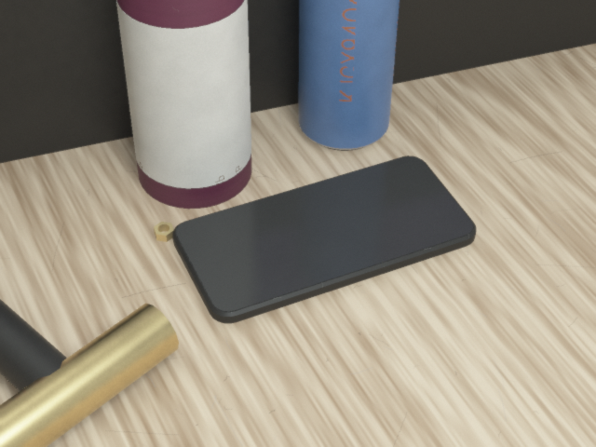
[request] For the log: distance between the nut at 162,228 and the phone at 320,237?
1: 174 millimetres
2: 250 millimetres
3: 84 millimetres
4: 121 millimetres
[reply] 3
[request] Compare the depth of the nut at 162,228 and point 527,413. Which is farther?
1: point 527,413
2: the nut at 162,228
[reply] 2
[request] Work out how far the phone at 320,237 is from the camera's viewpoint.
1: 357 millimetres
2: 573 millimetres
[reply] 2
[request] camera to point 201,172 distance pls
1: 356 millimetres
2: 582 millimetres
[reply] 2
